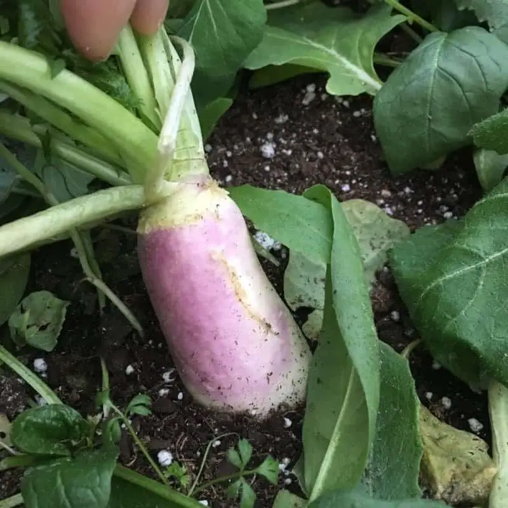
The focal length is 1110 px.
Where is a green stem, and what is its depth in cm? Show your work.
Pixel: (171, 124)
Endpoints: (152, 200), (188, 42)
Size in the image = sqrt((188 - 152)^2 + (200 - 42)^2) = 162 px
True size: about 4.4 cm
Depth = focal length * true size / size in the image = 1110 * 4.4 / 162 = 30.1 cm
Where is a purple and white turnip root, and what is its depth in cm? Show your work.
Pixel: (220, 305)
Endpoints: (170, 196), (269, 411)
Size in the image = sqrt((269 - 170)^2 + (411 - 196)^2) = 237 px
True size: about 6.9 cm
Depth = focal length * true size / size in the image = 1110 * 6.9 / 237 = 32.3 cm
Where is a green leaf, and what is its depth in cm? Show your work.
Pixel: (340, 368)
Endpoints: (333, 195), (338, 487)
Size in the image = sqrt((338 - 333)^2 + (487 - 195)^2) = 292 px
True size: about 8.3 cm
Depth = focal length * true size / size in the image = 1110 * 8.3 / 292 = 31.6 cm
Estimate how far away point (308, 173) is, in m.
0.388
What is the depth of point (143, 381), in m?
0.345
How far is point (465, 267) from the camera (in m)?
0.332
